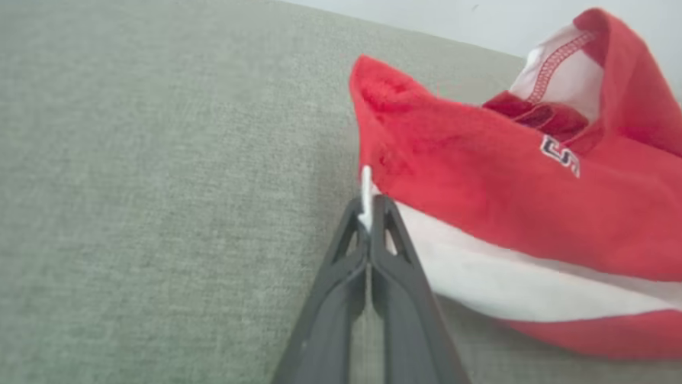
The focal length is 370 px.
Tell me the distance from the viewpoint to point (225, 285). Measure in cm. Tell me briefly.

Measured from the camera, point (225, 285) is 12.2 cm away.

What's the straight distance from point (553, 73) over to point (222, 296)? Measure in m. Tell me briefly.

Point (222, 296) lies at a distance from point (553, 73) of about 0.171 m.

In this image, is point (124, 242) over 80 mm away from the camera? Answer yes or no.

yes

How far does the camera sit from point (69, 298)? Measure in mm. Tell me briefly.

The z-distance from the camera to point (69, 298) is 111 mm.

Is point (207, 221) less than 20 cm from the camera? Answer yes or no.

yes

